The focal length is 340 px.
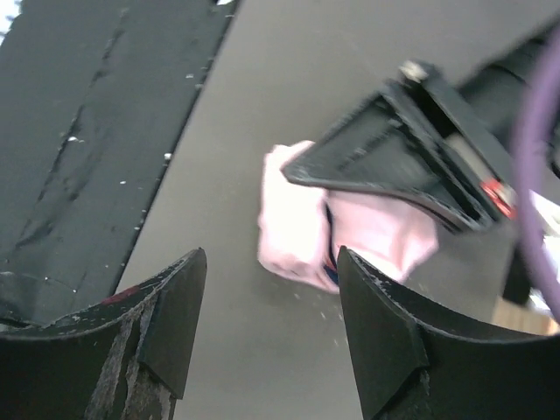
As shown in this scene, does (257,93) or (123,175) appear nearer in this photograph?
(123,175)

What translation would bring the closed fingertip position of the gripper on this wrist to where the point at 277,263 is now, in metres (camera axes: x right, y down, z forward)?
(0.002, 0.013, 0.075)

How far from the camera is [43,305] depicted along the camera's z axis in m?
0.206

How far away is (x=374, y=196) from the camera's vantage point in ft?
0.776

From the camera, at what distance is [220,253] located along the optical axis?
0.773ft

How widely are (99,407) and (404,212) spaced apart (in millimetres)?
211

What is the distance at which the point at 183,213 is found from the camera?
0.231 m

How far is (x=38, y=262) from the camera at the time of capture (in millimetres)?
206

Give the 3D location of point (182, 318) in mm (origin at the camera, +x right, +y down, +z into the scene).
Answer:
(-32, 35, 112)

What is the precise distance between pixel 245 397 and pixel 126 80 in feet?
0.746

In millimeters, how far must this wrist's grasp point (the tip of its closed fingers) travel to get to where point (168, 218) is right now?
107

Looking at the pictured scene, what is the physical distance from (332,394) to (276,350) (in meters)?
0.055

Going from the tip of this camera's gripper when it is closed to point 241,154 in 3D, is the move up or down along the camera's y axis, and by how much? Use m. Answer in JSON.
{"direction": "up", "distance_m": 0.061}

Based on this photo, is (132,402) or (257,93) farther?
(257,93)

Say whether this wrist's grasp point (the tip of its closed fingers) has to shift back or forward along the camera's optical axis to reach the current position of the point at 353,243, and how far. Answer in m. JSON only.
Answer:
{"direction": "forward", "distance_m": 0.083}

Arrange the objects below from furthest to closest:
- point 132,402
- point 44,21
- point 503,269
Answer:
point 503,269, point 44,21, point 132,402

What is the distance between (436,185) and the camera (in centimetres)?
19.5

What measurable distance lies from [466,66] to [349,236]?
18.7 cm

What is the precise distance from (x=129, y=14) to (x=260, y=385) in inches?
10.43

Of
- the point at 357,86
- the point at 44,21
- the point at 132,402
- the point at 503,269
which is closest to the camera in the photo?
the point at 132,402

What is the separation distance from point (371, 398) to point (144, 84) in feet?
0.721

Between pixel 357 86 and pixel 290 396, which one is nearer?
pixel 290 396

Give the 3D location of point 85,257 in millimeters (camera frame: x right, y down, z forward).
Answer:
(-122, 28, 214)

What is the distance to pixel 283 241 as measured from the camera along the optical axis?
0.218 metres

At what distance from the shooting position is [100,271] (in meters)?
0.216

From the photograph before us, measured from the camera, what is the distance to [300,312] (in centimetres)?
24.7

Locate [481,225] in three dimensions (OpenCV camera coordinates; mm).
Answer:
(108, 7, 182)
